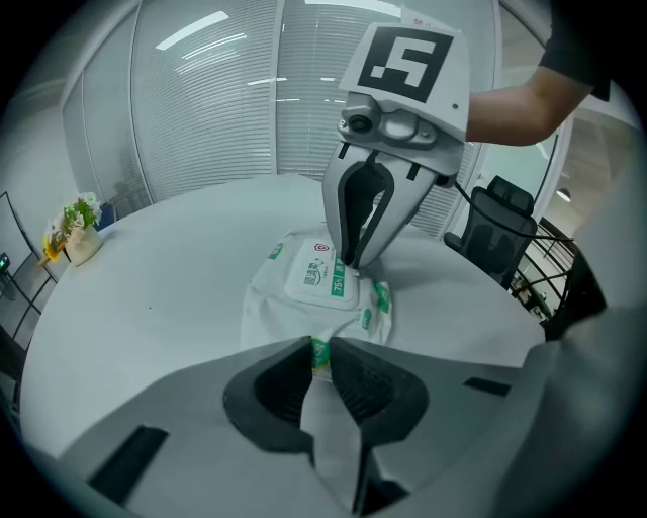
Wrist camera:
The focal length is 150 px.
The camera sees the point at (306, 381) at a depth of 0.094 m.
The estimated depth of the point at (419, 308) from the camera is 0.167 m.
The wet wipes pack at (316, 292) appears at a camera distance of 0.133 m.
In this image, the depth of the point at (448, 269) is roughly 0.219 m.
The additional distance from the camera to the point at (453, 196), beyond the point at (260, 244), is 0.444 m.
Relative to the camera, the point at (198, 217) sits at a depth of 0.308 m.
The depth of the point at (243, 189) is 0.459 m.
